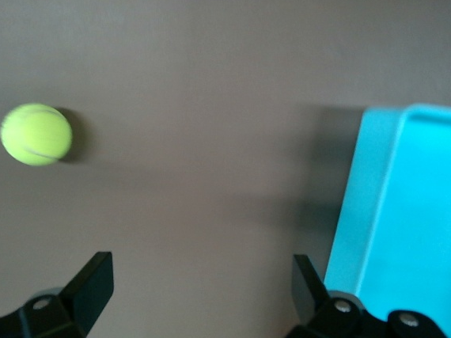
Which way, right or left, should the yellow-green tennis ball be shifted to be centred horizontally in the image?
right
gripper goes 37cm forward, fingertips past the yellow-green tennis ball? Reply YES or NO.
YES
When the blue bin at <403, 254> is moved to the yellow-green tennis ball, does it go right or left in the photo?
left
Which vertical direction in the image is the blue bin at <403, 254> from the yellow-green tennis ball? Answer up or down.
down
